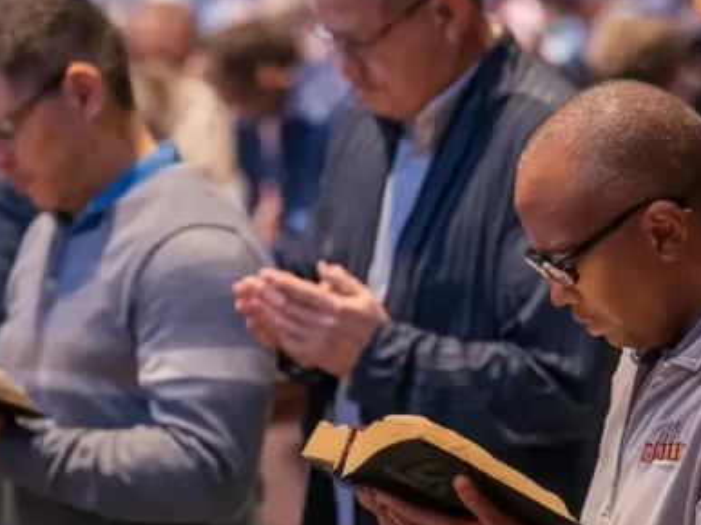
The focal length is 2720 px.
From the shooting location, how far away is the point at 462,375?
13.1ft

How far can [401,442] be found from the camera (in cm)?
294

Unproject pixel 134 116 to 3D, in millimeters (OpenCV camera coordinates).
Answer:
(-359, -243, 4564)

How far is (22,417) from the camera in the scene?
166 inches

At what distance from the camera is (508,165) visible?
4.15 m

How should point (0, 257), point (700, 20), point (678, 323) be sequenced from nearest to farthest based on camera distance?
point (678, 323) → point (0, 257) → point (700, 20)

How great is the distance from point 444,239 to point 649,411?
1130mm

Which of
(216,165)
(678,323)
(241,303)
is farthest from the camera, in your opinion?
(216,165)

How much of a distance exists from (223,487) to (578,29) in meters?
10.0

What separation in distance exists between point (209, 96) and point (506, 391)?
5863mm

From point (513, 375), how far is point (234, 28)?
6.51 meters

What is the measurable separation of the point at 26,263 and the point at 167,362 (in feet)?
1.47

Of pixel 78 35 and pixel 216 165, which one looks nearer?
pixel 78 35

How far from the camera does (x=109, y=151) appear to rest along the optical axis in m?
4.47

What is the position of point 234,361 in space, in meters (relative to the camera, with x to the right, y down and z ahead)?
(-0.18, 0.15, 4.26)

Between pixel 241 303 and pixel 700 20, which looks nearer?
pixel 241 303

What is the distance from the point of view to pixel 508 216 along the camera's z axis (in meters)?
4.13

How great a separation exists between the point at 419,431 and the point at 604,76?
4.21 meters

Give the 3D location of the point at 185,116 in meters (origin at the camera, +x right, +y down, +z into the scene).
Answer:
(-0.57, -0.51, 9.55)

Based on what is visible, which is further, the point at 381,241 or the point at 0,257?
the point at 0,257

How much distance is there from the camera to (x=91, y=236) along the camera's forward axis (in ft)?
14.3

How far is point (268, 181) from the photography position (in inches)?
410

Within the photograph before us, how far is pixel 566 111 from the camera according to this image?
3149 millimetres
